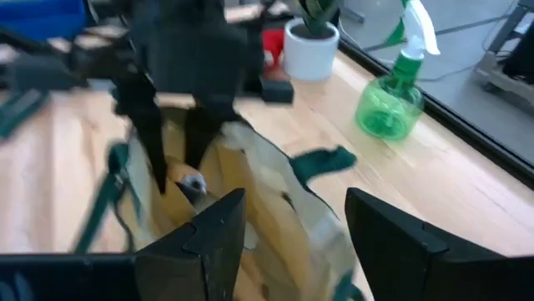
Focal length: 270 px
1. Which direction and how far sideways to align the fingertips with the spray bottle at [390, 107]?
Right by 0.157 m
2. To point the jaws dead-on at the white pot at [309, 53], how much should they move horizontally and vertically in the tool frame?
Right by 0.057 m and up by 0.051 m
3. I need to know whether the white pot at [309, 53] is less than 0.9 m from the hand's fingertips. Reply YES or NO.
YES
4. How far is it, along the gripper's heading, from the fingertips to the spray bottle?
About 0.276 m
